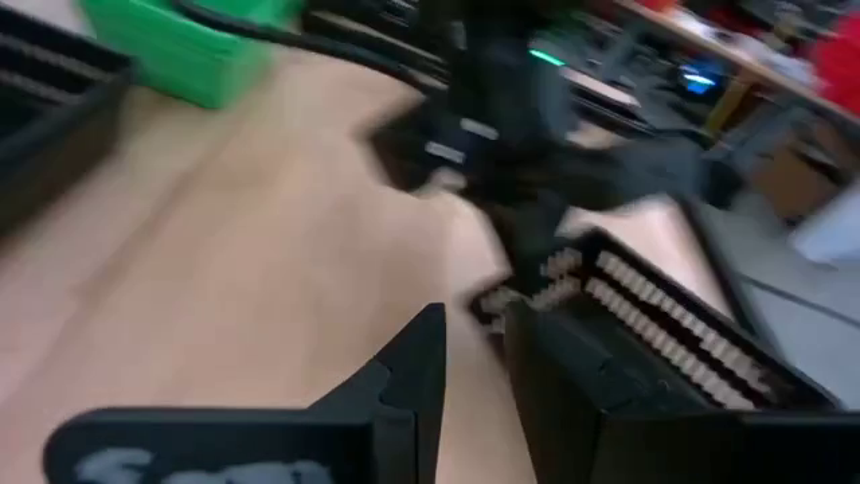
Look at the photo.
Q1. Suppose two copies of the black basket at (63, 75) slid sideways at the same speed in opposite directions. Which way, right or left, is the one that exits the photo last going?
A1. Right

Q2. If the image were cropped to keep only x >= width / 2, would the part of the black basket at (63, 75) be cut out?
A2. Yes

